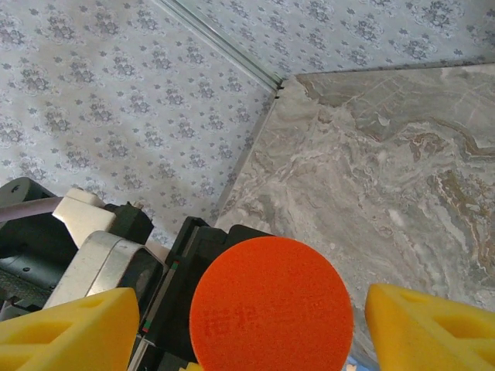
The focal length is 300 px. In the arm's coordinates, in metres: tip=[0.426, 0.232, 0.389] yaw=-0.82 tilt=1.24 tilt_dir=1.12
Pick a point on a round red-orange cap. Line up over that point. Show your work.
Round red-orange cap: at (271, 310)
Where the gripper would land: (251, 300)
Gap right in the picture ≈ 0.006 m
Gap up in the picture ≈ -0.004 m
Picture right, in the arm's axes = (cos(yaw), sin(yaw)) = (cos(-0.82), sin(-0.82)) = (0.682, -0.731)
Picture up, in the arm's axes = (-sin(yaw), cos(yaw)) = (0.731, 0.682)
Move = gap right · picture right + gap up · picture up = 0.006 · (0.682, -0.731) + (-0.004) · (0.731, 0.682) = (0.001, -0.007) m
New position = tip + move = (0.426, 0.232) + (0.001, -0.007) = (0.427, 0.225) m
Length of the move = √(0.001² + (-0.007)²) = 0.007 m
Lined up already (within 0.02 m)? 0.007 < 0.02, so yes
